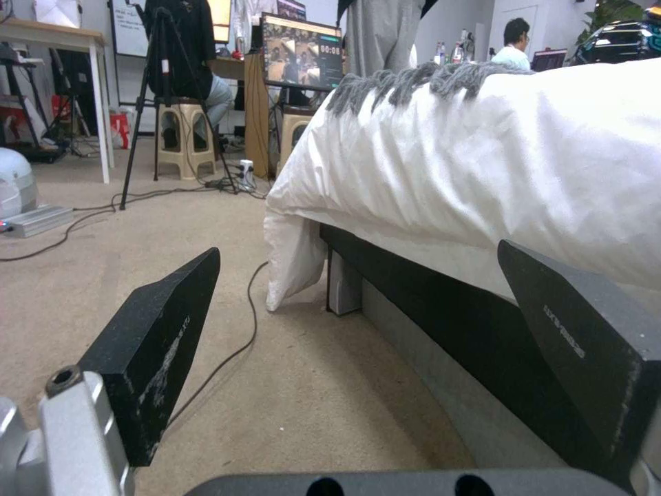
The camera is separated from the spot at [588, 211] by 34.0 centimeters.
From where the picture was taken, the spot at [490, 71] is about 48.2 centimeters away.
The picture puts the spot at [416, 424] at a depth of 73.7 centimeters.
Of the spot at [162, 153] and the spot at [343, 424], the camera is closer to the spot at [343, 424].
